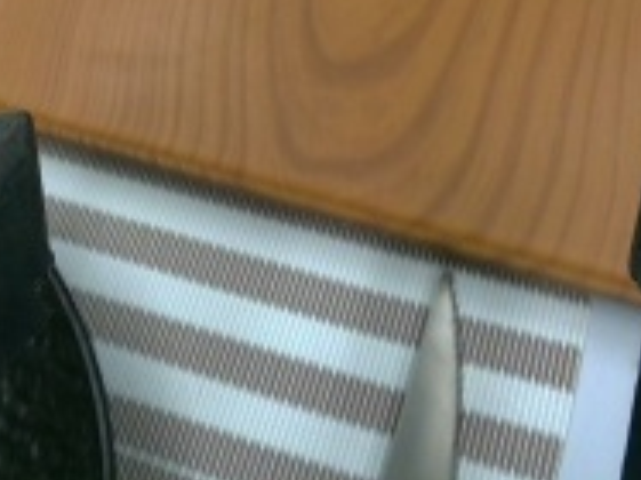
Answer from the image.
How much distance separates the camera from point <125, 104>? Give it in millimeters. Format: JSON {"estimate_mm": 214}
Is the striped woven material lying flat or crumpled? Lying flat
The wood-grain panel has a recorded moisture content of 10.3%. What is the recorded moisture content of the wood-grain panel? The recorded moisture content of the wood-grain panel is 10.3%.
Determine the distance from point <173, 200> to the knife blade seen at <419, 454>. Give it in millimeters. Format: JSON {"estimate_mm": 94}
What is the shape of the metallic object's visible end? Tapered to a point
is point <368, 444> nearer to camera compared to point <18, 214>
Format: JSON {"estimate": false}
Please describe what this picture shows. The picture shows a pointed metallic blade lying on a striped brown and white woven surface, with a wood-grain surface above it and a dark object with a curved rim at the left.
